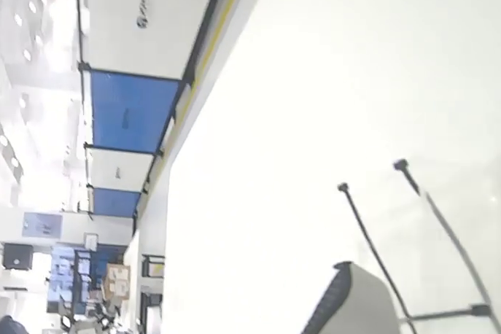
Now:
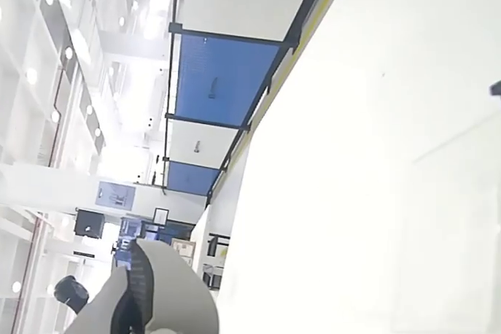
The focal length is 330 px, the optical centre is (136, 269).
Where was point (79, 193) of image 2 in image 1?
[2, 226]
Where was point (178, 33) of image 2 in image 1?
[86, 71]
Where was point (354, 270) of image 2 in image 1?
[278, 289]
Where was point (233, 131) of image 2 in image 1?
[149, 157]
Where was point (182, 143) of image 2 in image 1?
[103, 170]
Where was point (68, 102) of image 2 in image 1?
out of view
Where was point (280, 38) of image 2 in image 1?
[178, 76]
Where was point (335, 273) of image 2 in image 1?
[265, 292]
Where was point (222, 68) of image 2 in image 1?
[130, 102]
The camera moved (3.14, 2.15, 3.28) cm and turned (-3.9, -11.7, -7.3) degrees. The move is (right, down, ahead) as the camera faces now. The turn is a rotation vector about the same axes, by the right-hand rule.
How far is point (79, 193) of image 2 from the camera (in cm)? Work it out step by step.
Match in image 1: (2, 226)
Lens distortion: small
Corrected for the turn = (2, 226) rotated by (3.9, 11.7, 7.3) degrees = (82, 194)
Disparity in x = 82 - 79 = 3 px, too small to triangulate
Depth by eye ~ 629.8 cm
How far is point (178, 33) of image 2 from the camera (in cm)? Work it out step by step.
Match in image 1: (86, 71)
Lens distortion: small
Corrected for the turn = (86, 71) rotated by (3.9, 11.7, 7.3) degrees = (181, 39)
Disparity in y = 39 - 33 = 6 px, too small to triangulate
Depth by eye ~ 295.1 cm
